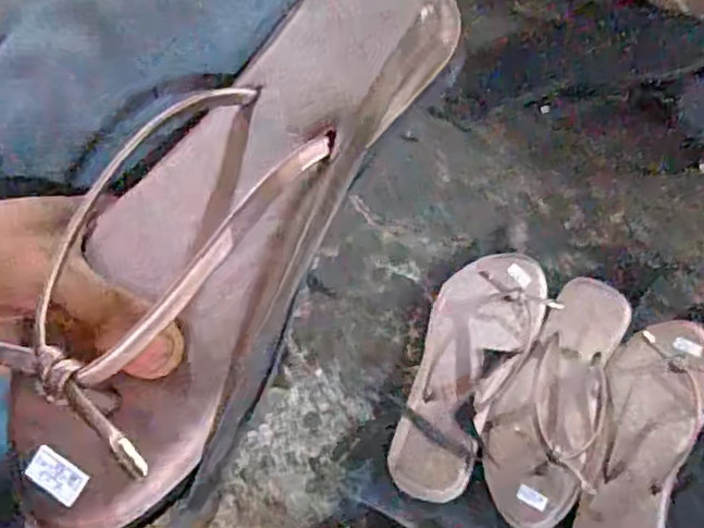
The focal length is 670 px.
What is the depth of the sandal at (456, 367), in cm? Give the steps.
Edge pixels: (516, 253), (404, 493)
True span ≈ 24.2 cm
Span in the image = √((516 − 404)² + (493 − 253)²) = 265 px
Distance = focal length × true span / span in the image = 670 × 24.2 / 265 = 61.2 cm
